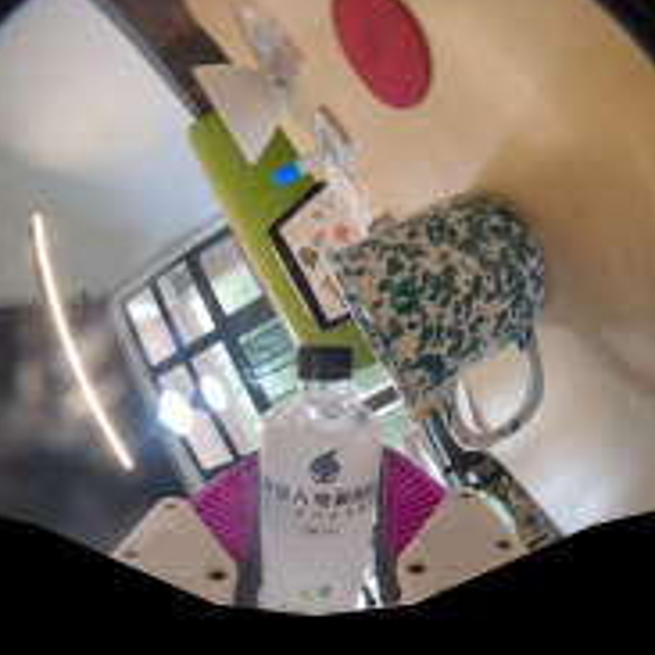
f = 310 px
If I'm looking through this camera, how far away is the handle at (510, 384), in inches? 8.3 in
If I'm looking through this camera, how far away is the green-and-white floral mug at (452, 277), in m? 0.110 m
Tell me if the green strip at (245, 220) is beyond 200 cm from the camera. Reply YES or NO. NO
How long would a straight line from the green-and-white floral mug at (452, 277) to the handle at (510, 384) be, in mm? 151 mm
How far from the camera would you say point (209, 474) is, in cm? 313.9 cm
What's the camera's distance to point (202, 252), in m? 3.165 m
